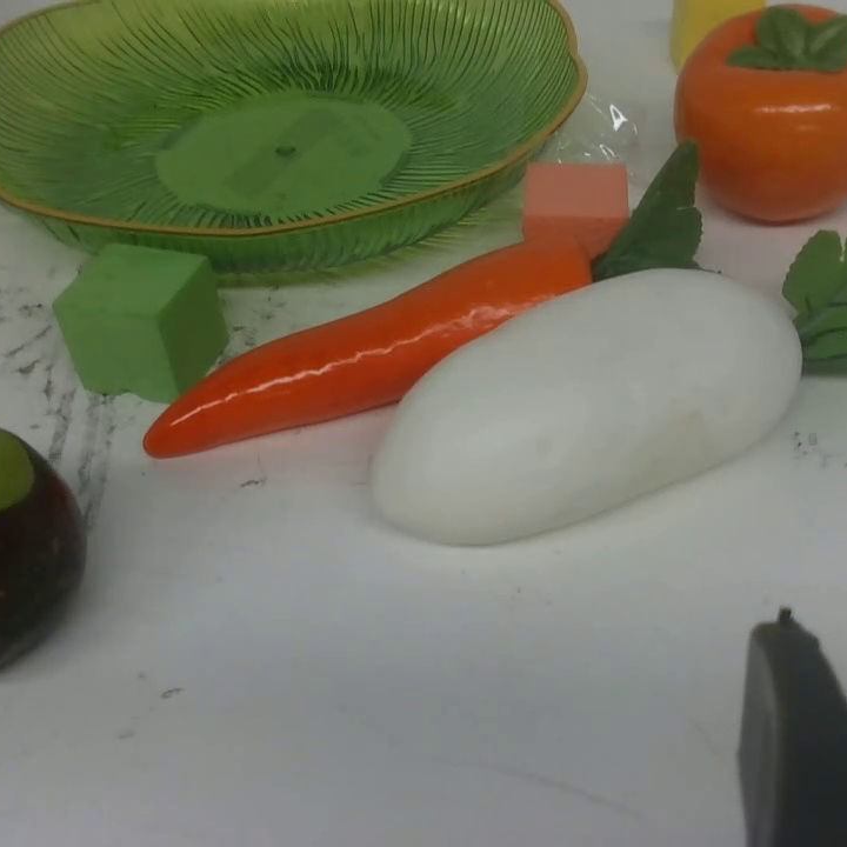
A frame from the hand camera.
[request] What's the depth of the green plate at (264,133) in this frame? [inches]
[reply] 18.5 inches
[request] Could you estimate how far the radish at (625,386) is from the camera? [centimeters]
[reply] 27.8 centimeters
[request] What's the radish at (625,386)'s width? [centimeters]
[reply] 6.0 centimeters
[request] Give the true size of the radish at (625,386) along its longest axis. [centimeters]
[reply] 12.7 centimeters
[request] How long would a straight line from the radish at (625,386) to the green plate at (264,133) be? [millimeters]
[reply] 264 millimeters
